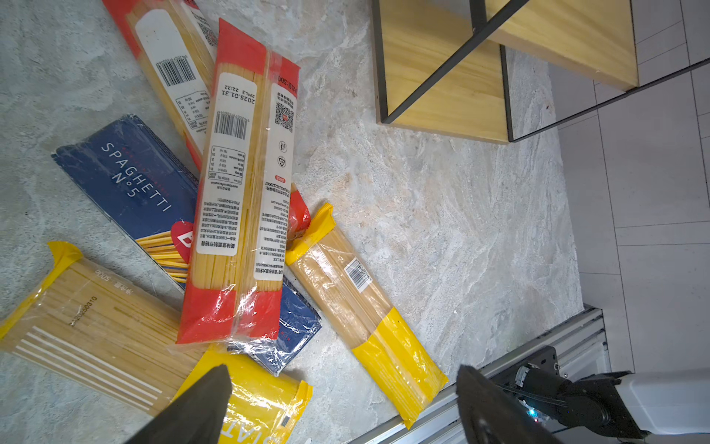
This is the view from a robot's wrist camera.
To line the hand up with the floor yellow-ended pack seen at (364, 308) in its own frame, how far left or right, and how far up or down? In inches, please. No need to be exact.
right 1in, down 5in
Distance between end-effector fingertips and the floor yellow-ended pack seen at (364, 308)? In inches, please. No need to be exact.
about 9in
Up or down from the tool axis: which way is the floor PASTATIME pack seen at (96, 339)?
down
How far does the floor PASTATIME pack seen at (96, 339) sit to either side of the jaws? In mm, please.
left 210mm
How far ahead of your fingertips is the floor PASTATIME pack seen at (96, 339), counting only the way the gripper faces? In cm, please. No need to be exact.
about 9cm
